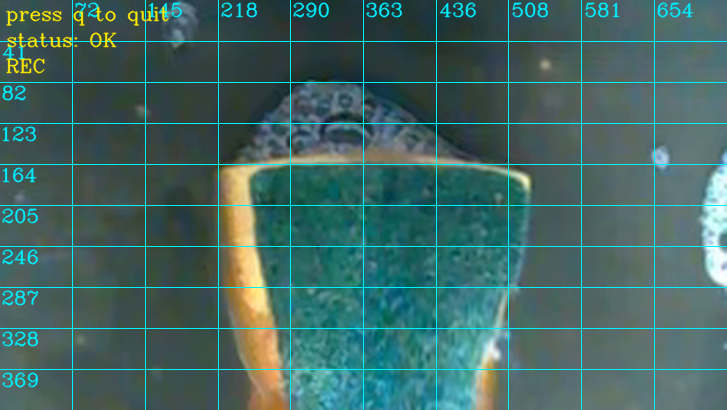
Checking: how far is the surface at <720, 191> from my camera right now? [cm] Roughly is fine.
~19 centimetres.

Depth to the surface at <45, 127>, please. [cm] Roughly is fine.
~17 centimetres.

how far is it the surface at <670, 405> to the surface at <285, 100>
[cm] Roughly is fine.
~10 centimetres.

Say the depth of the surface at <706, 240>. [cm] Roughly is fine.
~19 centimetres.

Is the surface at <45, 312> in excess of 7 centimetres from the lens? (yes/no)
Yes.

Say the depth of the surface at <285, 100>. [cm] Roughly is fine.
~18 centimetres.

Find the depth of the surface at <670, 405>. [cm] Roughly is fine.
~19 centimetres.

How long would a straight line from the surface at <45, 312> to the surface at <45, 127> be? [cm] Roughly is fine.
~3 centimetres.

